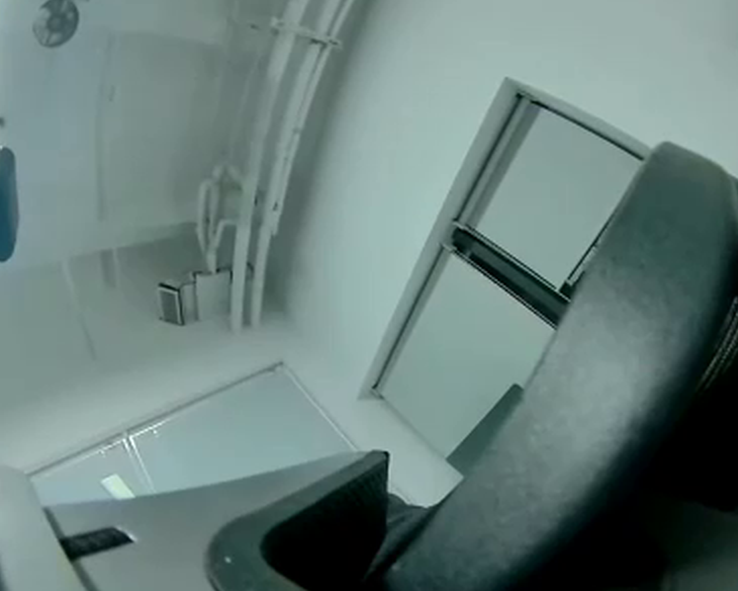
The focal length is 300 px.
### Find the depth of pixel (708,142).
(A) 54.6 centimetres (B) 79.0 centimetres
A

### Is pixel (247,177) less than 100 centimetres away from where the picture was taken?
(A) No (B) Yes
A

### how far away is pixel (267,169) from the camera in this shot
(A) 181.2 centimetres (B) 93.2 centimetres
A

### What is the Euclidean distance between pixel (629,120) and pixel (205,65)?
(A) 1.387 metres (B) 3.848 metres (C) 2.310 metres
C

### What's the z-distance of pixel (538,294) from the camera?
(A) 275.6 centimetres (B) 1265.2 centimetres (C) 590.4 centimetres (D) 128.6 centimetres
D

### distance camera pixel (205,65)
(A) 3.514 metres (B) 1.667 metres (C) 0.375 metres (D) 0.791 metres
B

